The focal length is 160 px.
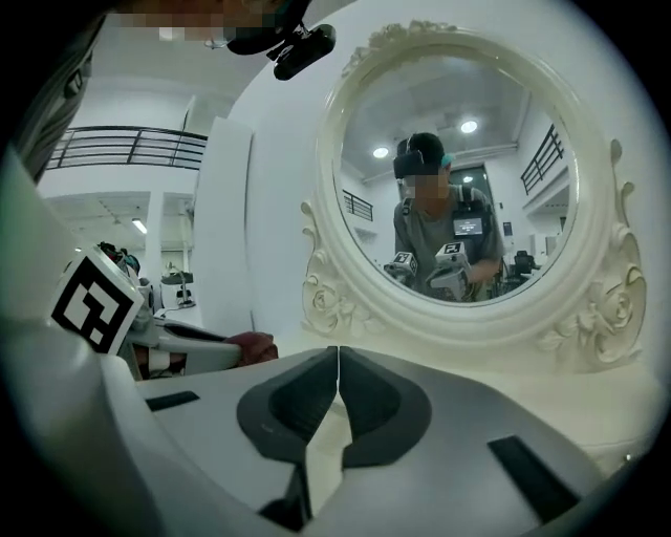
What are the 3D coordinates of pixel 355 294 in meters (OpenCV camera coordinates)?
(0.036, 0.043, 0.277)

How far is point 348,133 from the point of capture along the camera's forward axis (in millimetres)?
313

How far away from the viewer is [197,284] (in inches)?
23.01

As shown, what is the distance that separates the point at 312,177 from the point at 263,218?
1.228ft

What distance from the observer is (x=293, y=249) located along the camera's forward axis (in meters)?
0.483

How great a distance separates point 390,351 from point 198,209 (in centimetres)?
92.3

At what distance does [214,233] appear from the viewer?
64.7 cm

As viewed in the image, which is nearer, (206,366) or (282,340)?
(206,366)

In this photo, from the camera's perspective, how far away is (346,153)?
32.3 centimetres

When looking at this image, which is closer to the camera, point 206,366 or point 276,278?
point 206,366

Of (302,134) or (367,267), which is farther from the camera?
(302,134)

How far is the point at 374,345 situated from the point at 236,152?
1120 millimetres

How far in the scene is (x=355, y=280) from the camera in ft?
0.898

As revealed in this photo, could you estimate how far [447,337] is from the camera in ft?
0.592

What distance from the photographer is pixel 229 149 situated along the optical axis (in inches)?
26.24

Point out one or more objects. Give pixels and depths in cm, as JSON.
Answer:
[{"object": "cloth", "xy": [250, 345], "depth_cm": 16.0}]

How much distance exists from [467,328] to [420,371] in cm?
16.1

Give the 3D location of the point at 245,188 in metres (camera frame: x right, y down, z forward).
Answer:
(-0.501, -0.456, 0.760)
